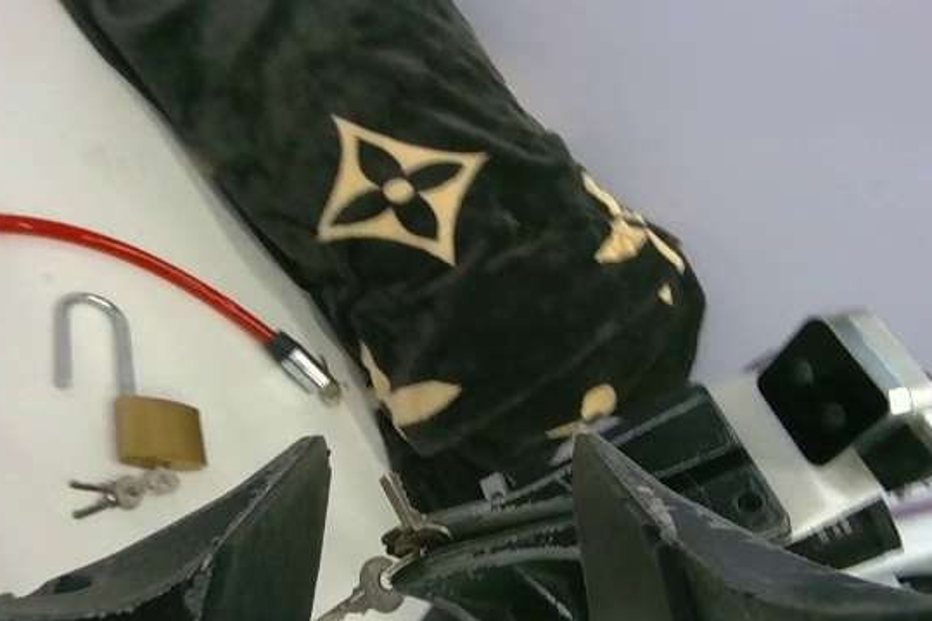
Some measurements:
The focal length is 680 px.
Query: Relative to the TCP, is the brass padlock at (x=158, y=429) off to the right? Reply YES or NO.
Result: NO
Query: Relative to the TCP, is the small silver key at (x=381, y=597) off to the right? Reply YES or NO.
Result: NO
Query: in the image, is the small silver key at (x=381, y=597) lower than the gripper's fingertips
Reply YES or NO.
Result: YES
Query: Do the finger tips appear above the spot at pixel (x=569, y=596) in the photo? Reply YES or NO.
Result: YES
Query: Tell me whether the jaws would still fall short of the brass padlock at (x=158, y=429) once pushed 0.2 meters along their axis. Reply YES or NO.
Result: NO
